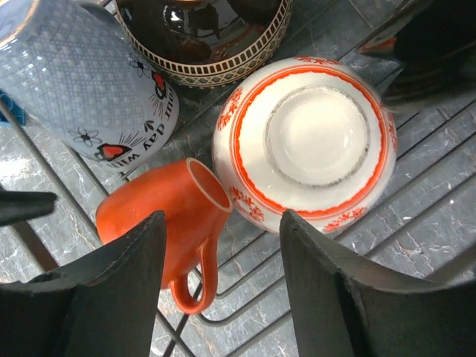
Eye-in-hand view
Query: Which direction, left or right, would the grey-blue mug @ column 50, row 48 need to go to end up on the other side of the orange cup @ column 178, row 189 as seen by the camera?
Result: right
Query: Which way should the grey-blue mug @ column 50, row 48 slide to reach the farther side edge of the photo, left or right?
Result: right
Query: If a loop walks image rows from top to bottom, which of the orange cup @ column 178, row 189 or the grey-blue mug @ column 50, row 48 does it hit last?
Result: the orange cup
